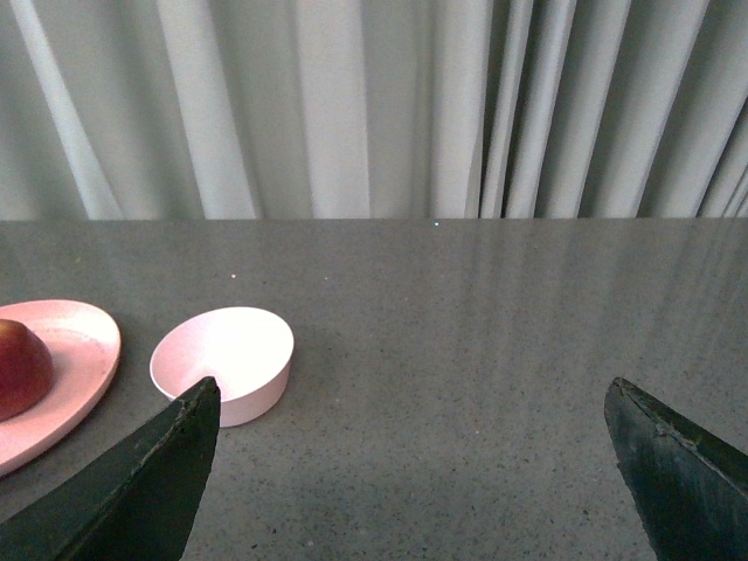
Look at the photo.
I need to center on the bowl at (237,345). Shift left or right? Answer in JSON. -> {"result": "left"}
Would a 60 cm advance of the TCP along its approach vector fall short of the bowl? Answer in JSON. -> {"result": false}
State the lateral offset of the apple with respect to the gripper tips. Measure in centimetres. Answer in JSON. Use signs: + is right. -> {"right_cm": -29.7}
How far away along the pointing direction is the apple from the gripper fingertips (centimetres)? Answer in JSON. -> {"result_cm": 21.9}
